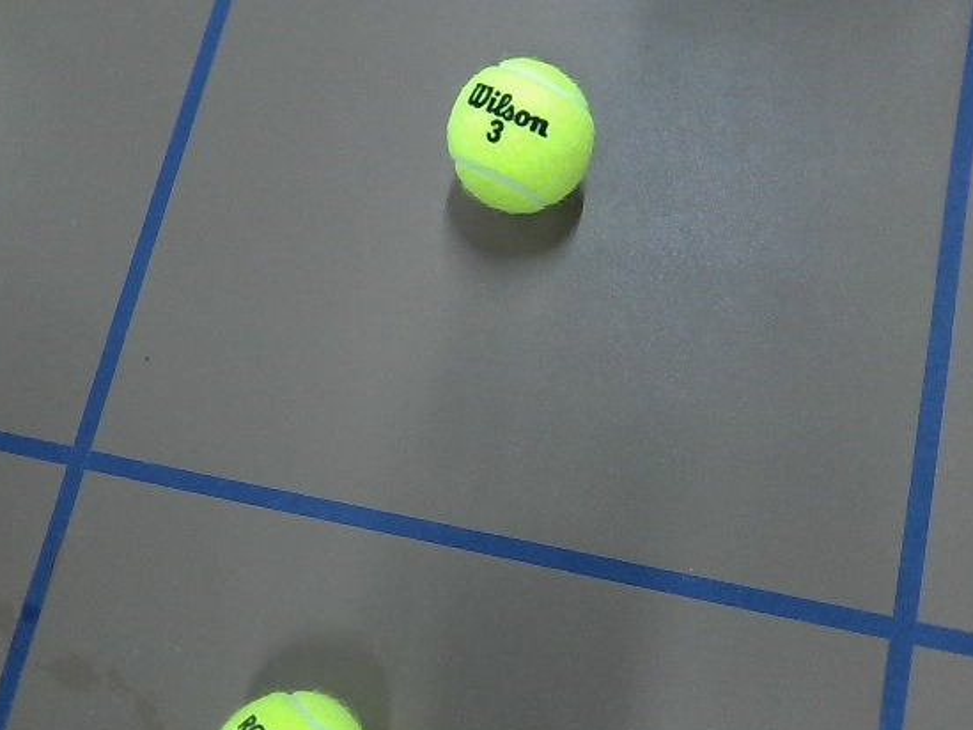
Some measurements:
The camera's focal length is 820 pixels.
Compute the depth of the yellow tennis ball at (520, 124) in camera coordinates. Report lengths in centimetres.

36.1 cm.

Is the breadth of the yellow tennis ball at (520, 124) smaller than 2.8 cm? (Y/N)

N.

